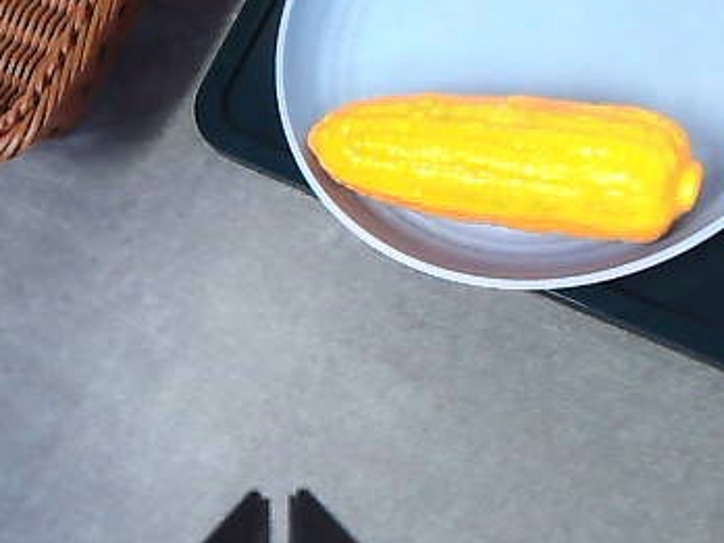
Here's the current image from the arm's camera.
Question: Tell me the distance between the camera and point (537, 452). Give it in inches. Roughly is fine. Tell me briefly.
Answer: Point (537, 452) lies at roughly 13 inches from the camera.

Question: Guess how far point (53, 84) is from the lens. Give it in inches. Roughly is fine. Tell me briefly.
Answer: Judging by eye, point (53, 84) is 14 inches from the camera.

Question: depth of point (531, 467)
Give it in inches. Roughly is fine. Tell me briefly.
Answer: The depth at point (531, 467) is 13 inches.

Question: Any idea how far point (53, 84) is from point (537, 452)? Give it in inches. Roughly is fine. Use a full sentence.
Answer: The actual distance between point (53, 84) and point (537, 452) is close to 9 inches.

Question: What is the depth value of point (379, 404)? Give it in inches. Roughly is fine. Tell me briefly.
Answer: Point (379, 404) sits 14 inches from the camera.

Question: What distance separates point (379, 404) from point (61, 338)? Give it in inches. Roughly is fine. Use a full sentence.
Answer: In the real scene, point (379, 404) and point (61, 338) are separated by 6 inches, point to point.

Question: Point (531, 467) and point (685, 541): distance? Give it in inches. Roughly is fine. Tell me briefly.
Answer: distance from point (531, 467) to point (685, 541) is roughly 2 inches

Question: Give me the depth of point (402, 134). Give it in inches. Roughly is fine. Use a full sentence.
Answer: The estimated depth of point (402, 134) from the camera is 13 inches.

